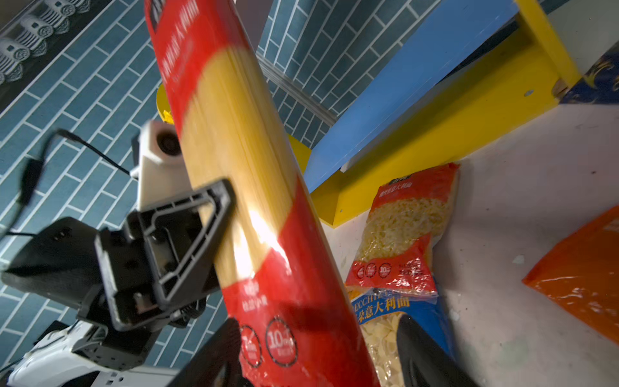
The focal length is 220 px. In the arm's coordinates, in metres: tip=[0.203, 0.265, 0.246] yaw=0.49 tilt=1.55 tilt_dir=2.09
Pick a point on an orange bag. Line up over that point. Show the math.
Orange bag: at (566, 285)
Spot straight below the gripper: (312, 327)
Gap right in the picture ≈ 0.078 m
Gap up in the picture ≈ 0.061 m
Picture right, in the arm's axes = (cos(yaw), sin(yaw)) = (cos(0.49), sin(0.49)) = (0.882, 0.471)
Picture up, in the arm's axes = (-sin(yaw), cos(yaw)) = (-0.471, 0.882)
Move = gap right · picture right + gap up · picture up = 0.078 · (0.882, 0.471) + 0.061 · (-0.471, 0.882) = (0.040, 0.091) m
Target = tip + move = (0.203, 0.265) + (0.040, 0.091) = (0.243, 0.356) m
Distance to move = √(0.040² + 0.091²) = 0.099 m
Lined up to begin with (within 0.02 m)? 0.099 ≥ 0.02, so no
